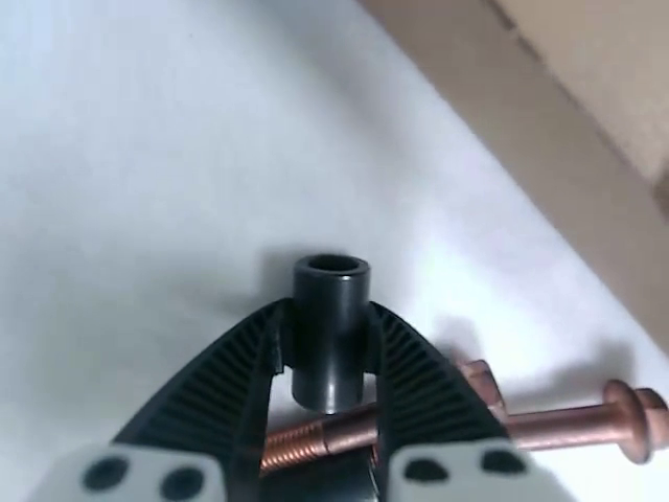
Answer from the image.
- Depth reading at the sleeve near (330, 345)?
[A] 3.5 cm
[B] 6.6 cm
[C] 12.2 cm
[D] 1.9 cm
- [C]
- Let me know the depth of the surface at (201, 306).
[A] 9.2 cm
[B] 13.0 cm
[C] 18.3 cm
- [B]
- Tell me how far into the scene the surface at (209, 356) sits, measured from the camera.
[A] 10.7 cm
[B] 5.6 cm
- [A]
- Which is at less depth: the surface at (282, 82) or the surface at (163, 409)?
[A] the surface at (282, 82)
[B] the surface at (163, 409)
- [B]
